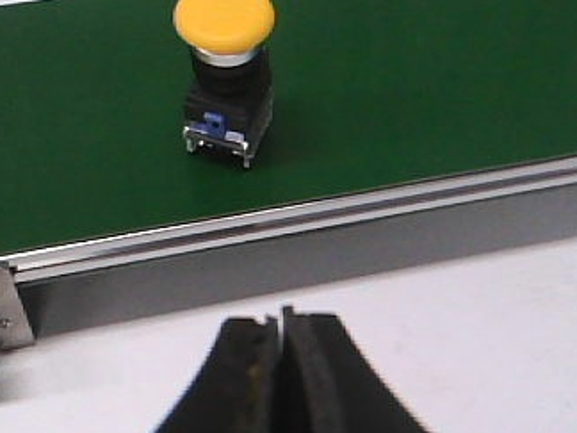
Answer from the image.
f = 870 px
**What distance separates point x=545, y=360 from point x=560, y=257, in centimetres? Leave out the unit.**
5.8

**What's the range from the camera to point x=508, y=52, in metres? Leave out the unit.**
0.422

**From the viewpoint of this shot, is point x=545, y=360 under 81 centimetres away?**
yes

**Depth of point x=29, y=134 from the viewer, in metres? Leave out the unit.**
0.388

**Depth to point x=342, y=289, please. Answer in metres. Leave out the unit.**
0.428

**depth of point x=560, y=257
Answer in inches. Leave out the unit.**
17.4

